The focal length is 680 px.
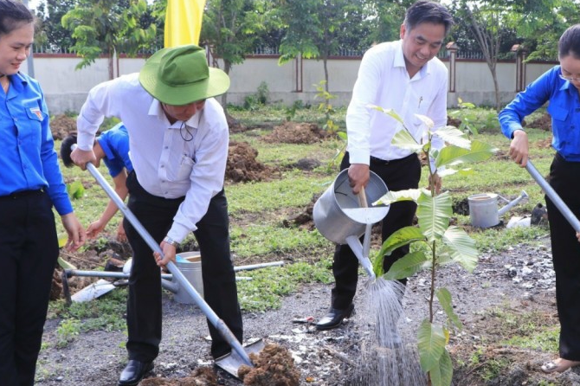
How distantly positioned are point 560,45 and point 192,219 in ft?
6.52

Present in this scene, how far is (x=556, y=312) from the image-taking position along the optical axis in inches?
189

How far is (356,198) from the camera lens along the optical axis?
401 centimetres

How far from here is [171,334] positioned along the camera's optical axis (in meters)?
4.48

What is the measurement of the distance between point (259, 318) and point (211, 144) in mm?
1721

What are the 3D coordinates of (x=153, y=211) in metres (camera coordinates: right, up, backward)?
(-0.71, -0.10, -3.66)

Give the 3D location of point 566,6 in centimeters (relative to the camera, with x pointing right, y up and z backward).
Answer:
(873, 591, -2095)

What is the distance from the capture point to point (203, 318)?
480 centimetres

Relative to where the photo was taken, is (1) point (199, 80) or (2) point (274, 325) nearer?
(1) point (199, 80)

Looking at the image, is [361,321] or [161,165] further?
[361,321]

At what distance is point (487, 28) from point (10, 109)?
69.0ft

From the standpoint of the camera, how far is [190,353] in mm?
4089

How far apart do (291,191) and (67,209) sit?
594 cm

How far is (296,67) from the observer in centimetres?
2431

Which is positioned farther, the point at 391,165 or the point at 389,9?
the point at 389,9

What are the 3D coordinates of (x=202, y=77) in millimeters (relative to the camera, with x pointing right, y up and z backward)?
(-408, 541, -3245)

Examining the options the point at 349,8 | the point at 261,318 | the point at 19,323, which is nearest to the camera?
the point at 19,323

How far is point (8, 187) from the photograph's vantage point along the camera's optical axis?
2.97 meters

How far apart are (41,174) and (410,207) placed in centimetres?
209

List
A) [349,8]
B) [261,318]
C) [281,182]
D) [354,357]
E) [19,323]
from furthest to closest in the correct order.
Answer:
1. [349,8]
2. [281,182]
3. [261,318]
4. [354,357]
5. [19,323]

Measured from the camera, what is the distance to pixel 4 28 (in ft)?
9.38

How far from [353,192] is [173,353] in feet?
4.72

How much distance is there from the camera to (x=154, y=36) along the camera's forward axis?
19.8m
